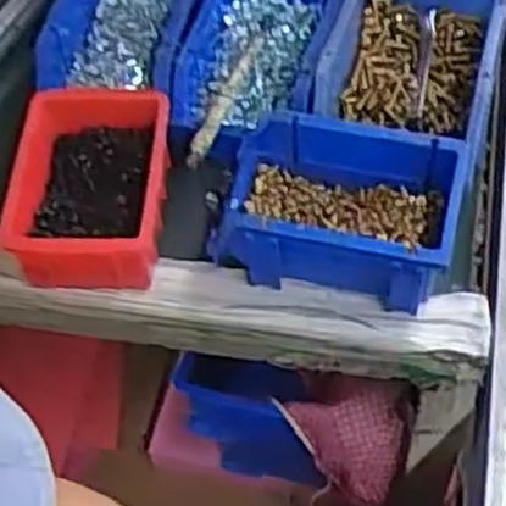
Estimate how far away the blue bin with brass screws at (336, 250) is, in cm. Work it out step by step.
Opposite edges: (229, 190), (457, 234)
True span ≈ 15.9 cm
Apparent span = √((457 - 229)² + (234 - 190)²) = 232 px
Focal length ≈ 930 px
Depth = focal length × true span / apparent span = 930 × 15.9 / 232 = 63.7 cm
